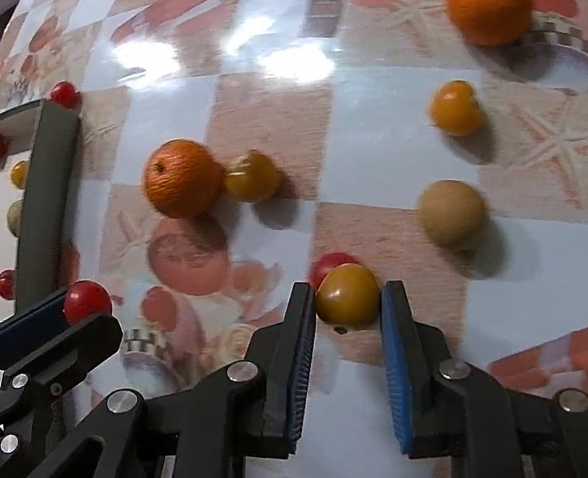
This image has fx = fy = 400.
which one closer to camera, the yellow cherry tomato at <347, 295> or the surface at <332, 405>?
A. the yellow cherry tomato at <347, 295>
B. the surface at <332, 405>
A.

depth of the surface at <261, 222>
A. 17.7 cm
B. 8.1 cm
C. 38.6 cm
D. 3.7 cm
A.

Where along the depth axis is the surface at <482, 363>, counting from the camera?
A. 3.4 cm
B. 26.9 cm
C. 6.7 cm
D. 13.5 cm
D.

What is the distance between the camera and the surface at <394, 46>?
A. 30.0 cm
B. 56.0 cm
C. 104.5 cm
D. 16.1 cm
D.

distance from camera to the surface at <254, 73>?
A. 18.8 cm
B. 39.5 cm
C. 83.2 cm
A.

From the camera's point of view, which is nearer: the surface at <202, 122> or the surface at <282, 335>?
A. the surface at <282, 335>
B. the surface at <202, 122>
A.

